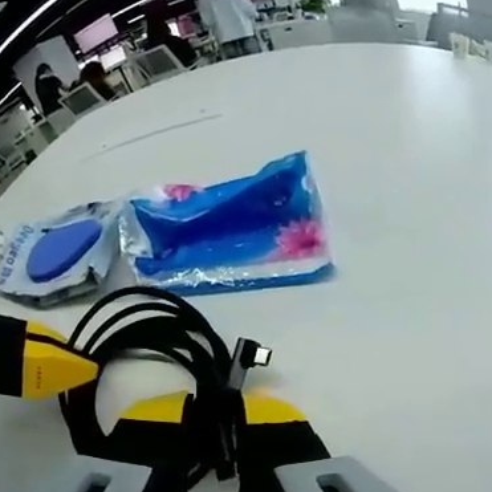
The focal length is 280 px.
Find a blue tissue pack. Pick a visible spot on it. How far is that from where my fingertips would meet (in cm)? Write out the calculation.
Where the fingertips would meet: at (234, 386), depth ≈ 12.8 cm
Blue tissue pack: at (249, 232), depth ≈ 18.0 cm
Forward = object depth - fingertip depth = 18.0 - 12.8 = 5.2 cm
Right of the fingertips ≈ 1.4 cm
Down from the fingertips ≈ -8.1 cm
Distance = sqrt(forward^2 + right^2 + down^2) = sqrt(5.2^2 + 1.4^2 + (-8.1)^2) = 9.7 cm
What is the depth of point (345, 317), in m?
0.13
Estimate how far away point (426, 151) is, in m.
0.18
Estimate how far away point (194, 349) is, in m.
0.14
